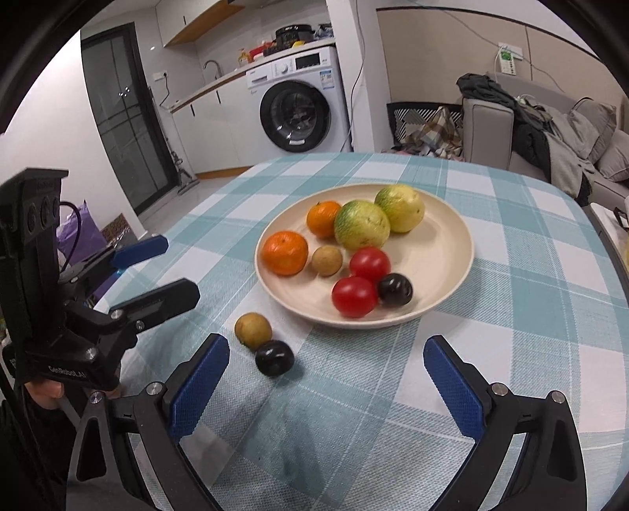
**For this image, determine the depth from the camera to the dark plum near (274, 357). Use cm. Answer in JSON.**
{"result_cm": 14.9}

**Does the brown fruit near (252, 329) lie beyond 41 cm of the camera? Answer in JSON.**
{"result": false}

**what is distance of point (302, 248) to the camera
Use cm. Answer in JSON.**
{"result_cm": 21.6}

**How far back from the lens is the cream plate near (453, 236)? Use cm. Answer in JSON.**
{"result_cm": 21.6}

